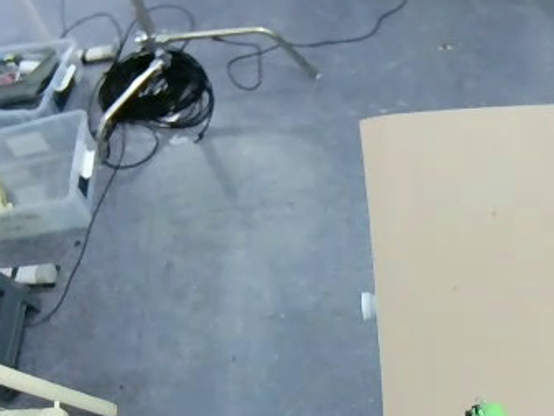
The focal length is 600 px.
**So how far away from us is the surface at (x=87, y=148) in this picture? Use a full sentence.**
Along the camera's viewing axis, the surface at (x=87, y=148) is 186.0 cm out.

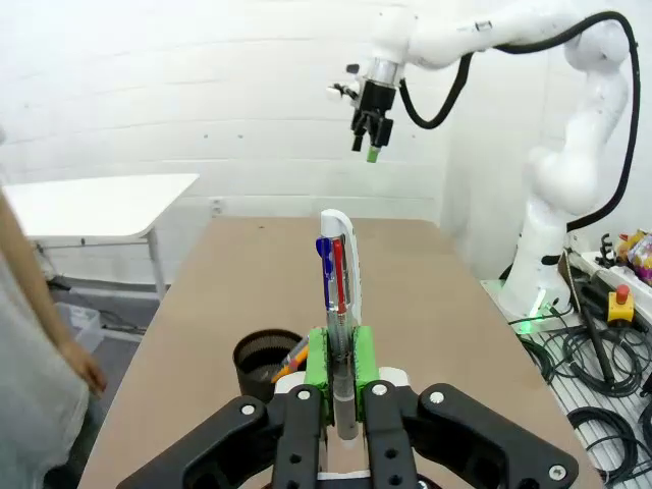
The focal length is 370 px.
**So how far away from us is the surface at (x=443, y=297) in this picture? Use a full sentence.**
Along the camera's viewing axis, the surface at (x=443, y=297) is 64.0 cm out.

